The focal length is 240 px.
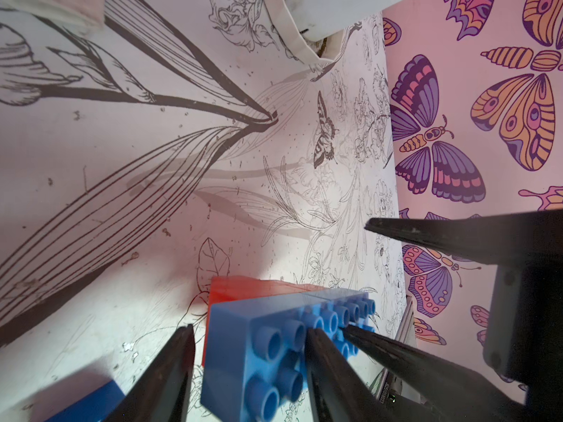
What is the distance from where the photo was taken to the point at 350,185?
372 millimetres

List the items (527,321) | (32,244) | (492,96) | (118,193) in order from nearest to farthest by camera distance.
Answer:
1. (32,244)
2. (118,193)
3. (527,321)
4. (492,96)

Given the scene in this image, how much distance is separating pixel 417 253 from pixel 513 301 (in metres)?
0.58

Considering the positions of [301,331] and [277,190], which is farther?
[277,190]

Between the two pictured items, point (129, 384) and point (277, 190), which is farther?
point (277, 190)

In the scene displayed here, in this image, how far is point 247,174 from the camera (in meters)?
0.19

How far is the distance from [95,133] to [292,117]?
7.10 inches

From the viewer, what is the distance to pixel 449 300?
2.161ft

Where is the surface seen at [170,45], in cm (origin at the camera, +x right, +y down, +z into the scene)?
(-6.8, -9.5, 13.5)

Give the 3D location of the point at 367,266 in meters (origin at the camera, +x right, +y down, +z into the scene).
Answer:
(0.141, 0.087, 0.420)

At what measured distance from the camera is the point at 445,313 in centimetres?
66.9

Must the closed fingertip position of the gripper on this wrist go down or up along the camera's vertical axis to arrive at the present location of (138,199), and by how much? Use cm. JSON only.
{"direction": "up", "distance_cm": 5.5}

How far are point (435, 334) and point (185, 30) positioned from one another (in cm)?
83.5

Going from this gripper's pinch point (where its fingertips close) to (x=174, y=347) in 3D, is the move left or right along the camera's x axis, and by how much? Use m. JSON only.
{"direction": "left", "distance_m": 0.023}

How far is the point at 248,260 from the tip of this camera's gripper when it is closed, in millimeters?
94

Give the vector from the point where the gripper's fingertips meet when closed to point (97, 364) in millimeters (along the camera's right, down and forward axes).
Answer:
(-74, 19, 7)

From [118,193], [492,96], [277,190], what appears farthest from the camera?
[492,96]

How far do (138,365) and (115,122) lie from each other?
0.12m

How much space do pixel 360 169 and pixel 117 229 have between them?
1.210 feet

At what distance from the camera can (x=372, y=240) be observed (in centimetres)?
44.7

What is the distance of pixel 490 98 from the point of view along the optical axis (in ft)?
1.75

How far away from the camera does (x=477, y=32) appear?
52.1 centimetres

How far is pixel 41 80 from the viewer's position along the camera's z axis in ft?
0.28

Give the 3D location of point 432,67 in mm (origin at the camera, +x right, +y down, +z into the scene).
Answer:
(330, -299, 567)

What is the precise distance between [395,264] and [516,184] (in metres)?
0.27

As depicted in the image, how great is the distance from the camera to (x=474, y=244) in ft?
0.44

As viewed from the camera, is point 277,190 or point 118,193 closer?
point 118,193
